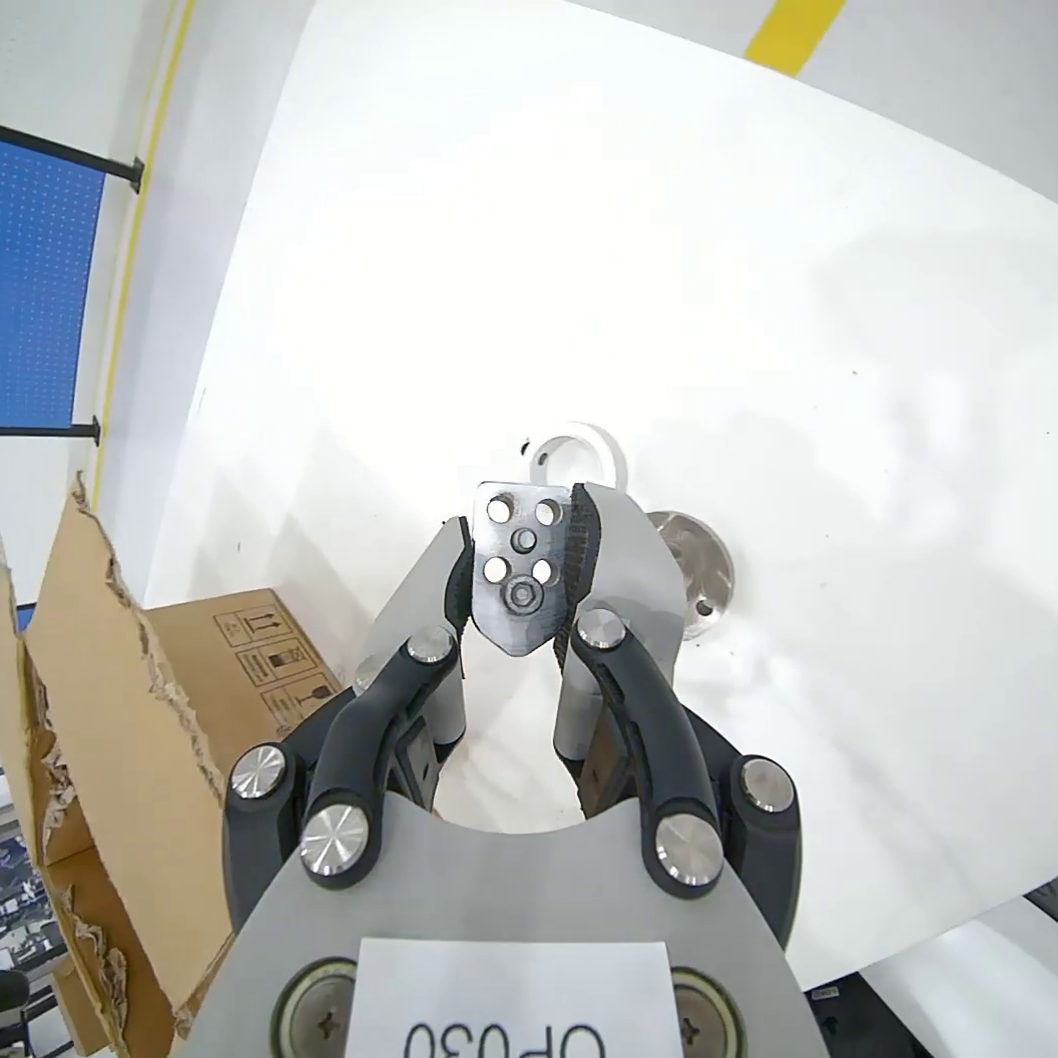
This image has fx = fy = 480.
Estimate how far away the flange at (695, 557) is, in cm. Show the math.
True size ~ 4.8 cm
Opposite edges: (682, 513), (716, 621)
Size in the image = sqrt((716 - 682)**2 + (621 - 513)**2) = 113 px
Depth = focal length * true size / size in the image = 480 * 4.8 / 113 = 20.4 cm
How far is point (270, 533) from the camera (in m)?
0.400
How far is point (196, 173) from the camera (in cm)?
175.2
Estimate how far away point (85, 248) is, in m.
2.123
